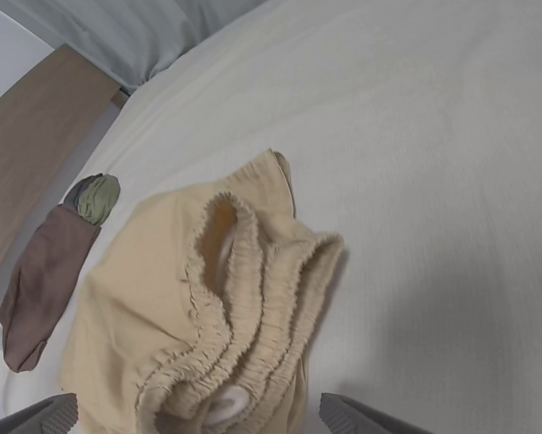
Q1. The spot at pixel (71, 61) — depth? No need to be exact. Answer in a sentence.
A1. Looking through the camera, the spot at pixel (71, 61) is about 99 cm away.

Q2. Find the distance between the spot at pixel (351, 179) and the camera. No need to be exact. Answer in a sentence.
A2. From the viewpoint of this photo, the spot at pixel (351, 179) is 20 cm away.

Q3. How far is the spot at pixel (286, 148) located from the spot at pixel (104, 214)? No need to be exact. Answer in a sentence.
A3. The estimated distance from the spot at pixel (104, 214) to the spot at pixel (286, 148) is 37 cm.

Q4. Which sits in front relative to the camera, the spot at pixel (286, 148) or the spot at pixel (285, 199)? Answer in a sentence.
A4. From the camera's viewpoint, the closer of the spot at pixel (286, 148) and the spot at pixel (285, 199) is the spot at pixel (285, 199).

